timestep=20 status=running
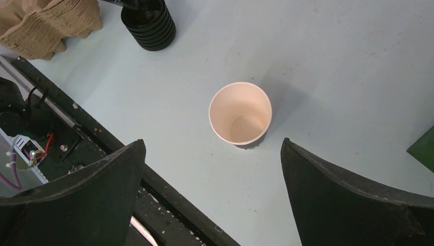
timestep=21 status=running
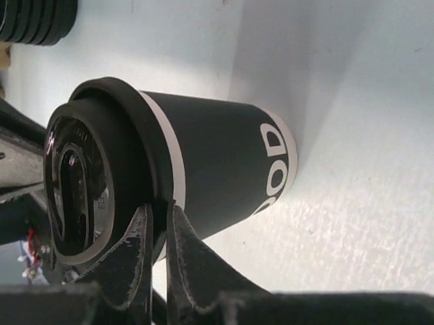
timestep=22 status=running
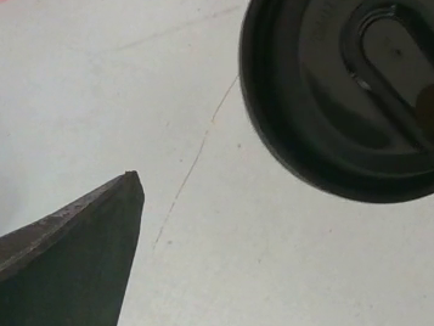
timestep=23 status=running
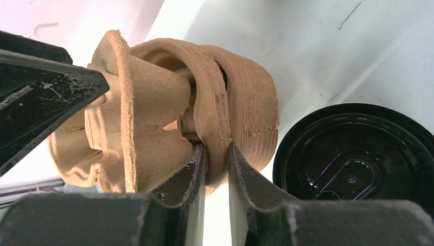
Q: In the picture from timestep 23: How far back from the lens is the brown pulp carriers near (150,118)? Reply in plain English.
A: By my estimate, the brown pulp carriers near (150,118) are 120 mm from the camera.
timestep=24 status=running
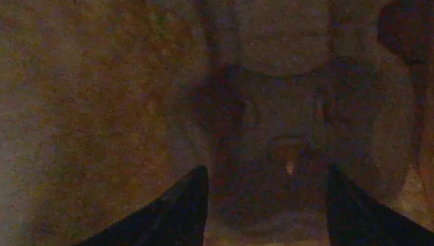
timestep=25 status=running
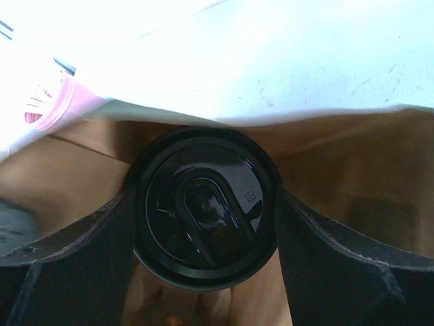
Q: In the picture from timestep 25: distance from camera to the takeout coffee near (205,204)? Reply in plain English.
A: The estimated depth of the takeout coffee near (205,204) from the camera is 143 mm.
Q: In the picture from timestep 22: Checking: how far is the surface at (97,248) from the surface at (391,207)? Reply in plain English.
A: Measured in 3D, the distance from the surface at (97,248) to the surface at (391,207) is 190 mm.
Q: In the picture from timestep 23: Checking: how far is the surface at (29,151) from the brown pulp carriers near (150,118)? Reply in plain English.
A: Taking depth into account, the surface at (29,151) and the brown pulp carriers near (150,118) are 60 mm apart.
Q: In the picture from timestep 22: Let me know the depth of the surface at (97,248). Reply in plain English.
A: By my estimate, the surface at (97,248) is 121 mm from the camera.
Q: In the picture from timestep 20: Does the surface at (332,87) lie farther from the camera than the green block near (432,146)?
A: yep
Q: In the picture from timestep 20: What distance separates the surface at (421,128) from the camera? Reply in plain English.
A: The surface at (421,128) lies at roughly 374 mm from the camera.
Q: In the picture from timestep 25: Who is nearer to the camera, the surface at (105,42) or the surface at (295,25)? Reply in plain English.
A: For the surface at (105,42) versus the surface at (295,25), closer to the camera is the surface at (295,25).
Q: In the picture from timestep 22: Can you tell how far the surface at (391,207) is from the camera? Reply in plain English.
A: From where the picture was taken, the surface at (391,207) is about 270 mm away.
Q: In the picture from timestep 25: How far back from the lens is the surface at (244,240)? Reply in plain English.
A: The distance between the lens and the surface at (244,240) is 144 mm.
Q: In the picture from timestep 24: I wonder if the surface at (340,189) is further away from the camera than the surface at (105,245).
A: yep
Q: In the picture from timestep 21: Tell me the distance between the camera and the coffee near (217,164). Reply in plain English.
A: In camera coordinates, the coffee near (217,164) has a depth of 171 mm.
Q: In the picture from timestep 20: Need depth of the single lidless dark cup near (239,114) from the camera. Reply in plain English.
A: The distance between the camera and the single lidless dark cup near (239,114) comes out to 421 mm.
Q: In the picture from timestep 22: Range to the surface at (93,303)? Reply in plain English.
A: The distance from the camera to the surface at (93,303) is 120 mm.
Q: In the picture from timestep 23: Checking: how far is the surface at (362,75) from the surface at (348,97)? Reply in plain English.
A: The 3D distance between the surface at (362,75) and the surface at (348,97) comes to 20 mm.
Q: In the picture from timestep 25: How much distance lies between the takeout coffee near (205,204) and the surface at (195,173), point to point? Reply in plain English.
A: The estimated distance from the surface at (195,173) to the takeout coffee near (205,204) is 16 mm.
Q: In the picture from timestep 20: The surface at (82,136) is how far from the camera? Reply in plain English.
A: By my estimate, the surface at (82,136) is 505 mm from the camera.
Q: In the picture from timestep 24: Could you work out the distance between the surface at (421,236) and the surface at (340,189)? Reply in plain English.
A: The segment joining the surface at (421,236) and the surface at (340,189) has a length of 37 mm.
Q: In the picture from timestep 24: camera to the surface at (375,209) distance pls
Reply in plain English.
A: The camera sees the surface at (375,209) at a depth of 99 mm.
